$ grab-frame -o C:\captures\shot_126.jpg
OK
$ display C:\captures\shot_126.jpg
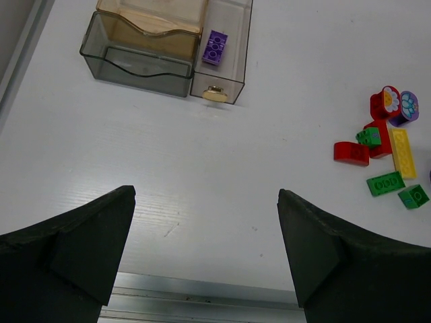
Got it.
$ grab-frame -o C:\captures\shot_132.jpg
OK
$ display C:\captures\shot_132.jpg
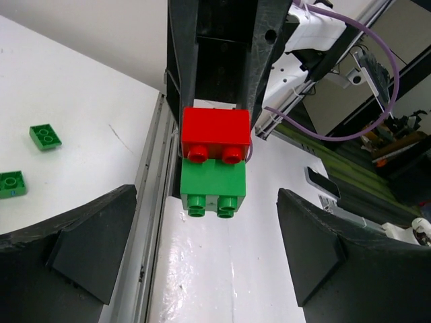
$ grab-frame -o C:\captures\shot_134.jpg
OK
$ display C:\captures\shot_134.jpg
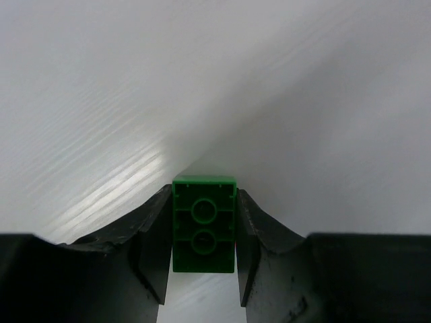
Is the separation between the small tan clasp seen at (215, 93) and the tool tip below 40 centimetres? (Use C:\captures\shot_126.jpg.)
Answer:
Yes
